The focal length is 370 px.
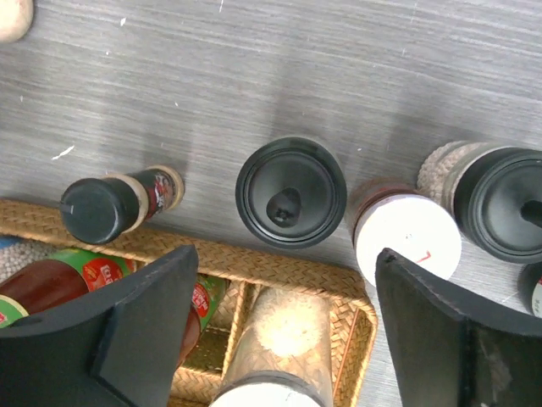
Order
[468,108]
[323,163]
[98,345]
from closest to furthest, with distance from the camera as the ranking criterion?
[98,345] < [323,163] < [468,108]

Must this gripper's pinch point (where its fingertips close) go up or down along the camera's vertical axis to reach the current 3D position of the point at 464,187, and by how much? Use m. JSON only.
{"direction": "up", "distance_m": 0.029}

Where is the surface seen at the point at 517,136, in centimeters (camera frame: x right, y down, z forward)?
(19.4, -5.2, 27.7)

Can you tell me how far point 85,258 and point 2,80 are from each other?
0.181m

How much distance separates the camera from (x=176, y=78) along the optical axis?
0.995 feet

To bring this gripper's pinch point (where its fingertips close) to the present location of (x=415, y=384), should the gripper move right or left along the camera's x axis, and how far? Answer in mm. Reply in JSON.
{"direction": "right", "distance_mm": 35}

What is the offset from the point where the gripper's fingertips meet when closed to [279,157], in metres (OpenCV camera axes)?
(0.000, -0.044, 0.047)

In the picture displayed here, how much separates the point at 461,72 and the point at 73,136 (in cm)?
32.4

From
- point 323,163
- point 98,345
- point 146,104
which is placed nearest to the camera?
point 98,345

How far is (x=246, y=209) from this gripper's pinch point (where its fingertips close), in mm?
62

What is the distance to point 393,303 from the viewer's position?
120 millimetres

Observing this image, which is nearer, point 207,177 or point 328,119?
point 328,119

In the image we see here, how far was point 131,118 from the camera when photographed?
0.315 m

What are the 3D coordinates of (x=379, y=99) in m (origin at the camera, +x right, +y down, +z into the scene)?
(0.086, -0.082, 0.285)

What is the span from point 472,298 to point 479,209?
119 mm

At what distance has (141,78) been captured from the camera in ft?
1.007

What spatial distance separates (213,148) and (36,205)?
166mm

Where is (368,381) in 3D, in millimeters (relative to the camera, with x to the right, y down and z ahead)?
(92, 168, 337)

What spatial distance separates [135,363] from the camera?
0.092 meters

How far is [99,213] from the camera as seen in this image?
221 mm

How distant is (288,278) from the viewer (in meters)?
0.274

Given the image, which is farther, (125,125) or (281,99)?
(125,125)

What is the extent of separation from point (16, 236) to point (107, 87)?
0.141 metres

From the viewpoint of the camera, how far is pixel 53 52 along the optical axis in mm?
312

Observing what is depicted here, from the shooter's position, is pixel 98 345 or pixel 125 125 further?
pixel 125 125

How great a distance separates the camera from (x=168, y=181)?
0.294 metres

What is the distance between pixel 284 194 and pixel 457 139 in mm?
171
